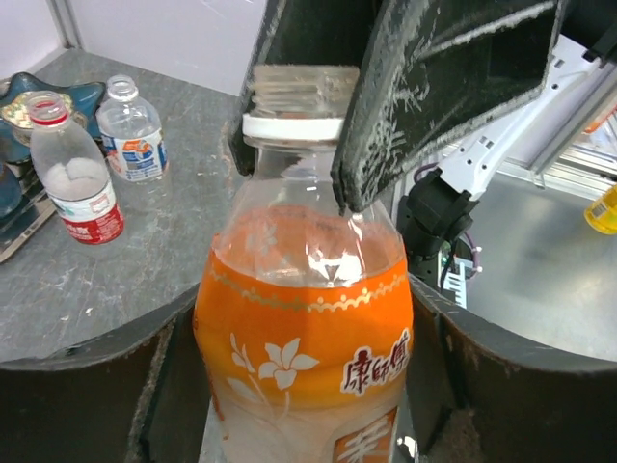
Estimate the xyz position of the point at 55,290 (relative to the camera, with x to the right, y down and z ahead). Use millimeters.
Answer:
(-320, 72, 461)

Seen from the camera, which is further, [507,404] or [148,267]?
[148,267]

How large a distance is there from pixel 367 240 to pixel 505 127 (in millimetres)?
418

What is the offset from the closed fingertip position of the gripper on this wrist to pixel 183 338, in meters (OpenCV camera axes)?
(-0.033, 0.009, -0.049)

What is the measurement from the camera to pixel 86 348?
77mm

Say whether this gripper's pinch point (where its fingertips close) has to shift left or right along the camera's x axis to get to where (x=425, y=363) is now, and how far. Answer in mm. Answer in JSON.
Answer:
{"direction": "right", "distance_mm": 34}

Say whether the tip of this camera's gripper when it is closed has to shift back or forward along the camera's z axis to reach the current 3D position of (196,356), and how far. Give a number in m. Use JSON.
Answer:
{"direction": "back", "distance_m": 0.039}

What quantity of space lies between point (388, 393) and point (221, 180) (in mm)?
563

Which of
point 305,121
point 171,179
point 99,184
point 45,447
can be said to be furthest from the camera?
point 171,179

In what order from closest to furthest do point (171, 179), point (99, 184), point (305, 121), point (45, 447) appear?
1. point (45, 447)
2. point (305, 121)
3. point (99, 184)
4. point (171, 179)

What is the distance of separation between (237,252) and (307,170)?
0.084 ft

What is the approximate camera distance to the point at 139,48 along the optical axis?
2.543 feet

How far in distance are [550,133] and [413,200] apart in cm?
42.4

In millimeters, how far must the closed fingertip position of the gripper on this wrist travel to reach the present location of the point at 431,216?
383

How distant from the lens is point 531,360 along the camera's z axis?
0.07m

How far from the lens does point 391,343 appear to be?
0.09 meters

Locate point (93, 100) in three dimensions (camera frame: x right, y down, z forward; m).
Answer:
(-0.370, -0.221, 0.626)

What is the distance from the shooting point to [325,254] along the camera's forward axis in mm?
87

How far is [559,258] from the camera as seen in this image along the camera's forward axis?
2.147 ft

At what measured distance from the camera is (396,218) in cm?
63.8

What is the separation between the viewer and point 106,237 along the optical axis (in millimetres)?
460

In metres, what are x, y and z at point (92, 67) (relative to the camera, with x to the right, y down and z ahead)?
(-0.442, -0.329, 0.742)

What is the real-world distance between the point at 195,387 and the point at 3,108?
0.68m

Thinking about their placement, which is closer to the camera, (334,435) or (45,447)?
(45,447)

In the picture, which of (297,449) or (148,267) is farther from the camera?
(148,267)

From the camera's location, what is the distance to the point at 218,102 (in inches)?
29.23

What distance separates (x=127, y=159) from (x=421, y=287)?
1.482ft
